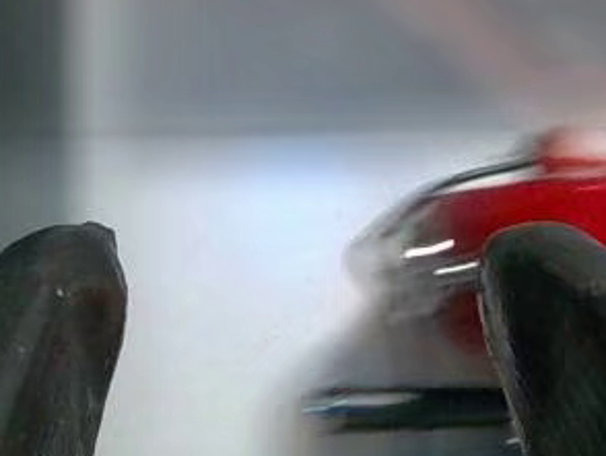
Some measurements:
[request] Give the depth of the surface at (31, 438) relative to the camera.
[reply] Roughly 2.6 inches
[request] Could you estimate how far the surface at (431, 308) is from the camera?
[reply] Roughly 19.8 inches
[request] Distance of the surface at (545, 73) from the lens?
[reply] Roughly 31.0 inches
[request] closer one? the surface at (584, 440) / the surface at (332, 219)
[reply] The surface at (584, 440)
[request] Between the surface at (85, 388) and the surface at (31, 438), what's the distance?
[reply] Roughly 0.5 inches
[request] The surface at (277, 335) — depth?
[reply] Roughly 25.3 inches
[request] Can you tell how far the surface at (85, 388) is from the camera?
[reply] Roughly 3.2 inches
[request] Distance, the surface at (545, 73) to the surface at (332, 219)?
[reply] Roughly 10.7 inches
